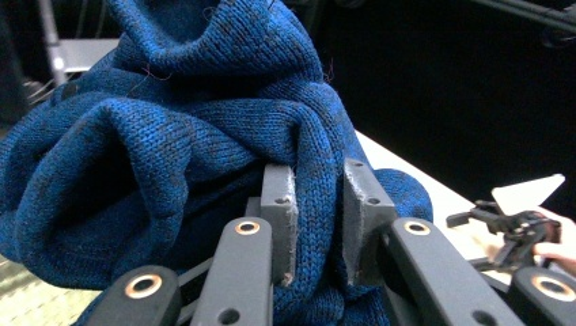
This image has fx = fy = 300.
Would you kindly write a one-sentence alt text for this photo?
A gripper's grey jaws pinch a bunched piece of blue knitted fabric, with a blurry background behind it.
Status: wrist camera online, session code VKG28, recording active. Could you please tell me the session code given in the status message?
Session code VKG28
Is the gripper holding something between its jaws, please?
Yes, the gripper is holding something between its jaws.
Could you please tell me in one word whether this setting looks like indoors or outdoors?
Indoors
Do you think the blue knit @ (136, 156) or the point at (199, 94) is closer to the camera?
The blue knit @ (136, 156)
